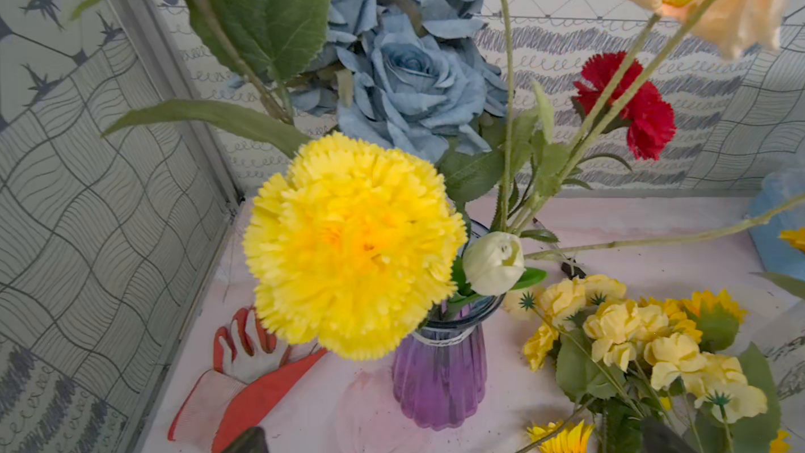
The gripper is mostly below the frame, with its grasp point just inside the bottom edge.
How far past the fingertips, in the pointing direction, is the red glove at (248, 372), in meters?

0.257 m

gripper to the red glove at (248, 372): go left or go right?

Left

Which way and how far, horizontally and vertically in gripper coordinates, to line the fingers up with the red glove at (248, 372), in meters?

Left 0.234 m; down 0.242 m

